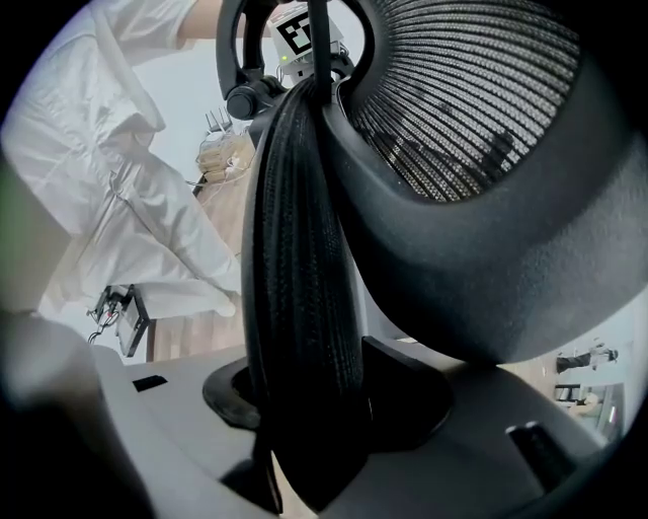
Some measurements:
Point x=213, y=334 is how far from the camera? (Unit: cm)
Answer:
About 79.5 centimeters from the camera.
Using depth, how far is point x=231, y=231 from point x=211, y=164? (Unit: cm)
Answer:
Close to 81.1 centimeters.
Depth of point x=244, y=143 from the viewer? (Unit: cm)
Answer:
Looks like 140.7 centimeters.
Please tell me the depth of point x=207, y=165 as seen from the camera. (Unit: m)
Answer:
1.178 meters from the camera.
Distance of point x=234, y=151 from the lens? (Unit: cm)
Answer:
128.7 centimeters.
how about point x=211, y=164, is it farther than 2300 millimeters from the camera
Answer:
Nope
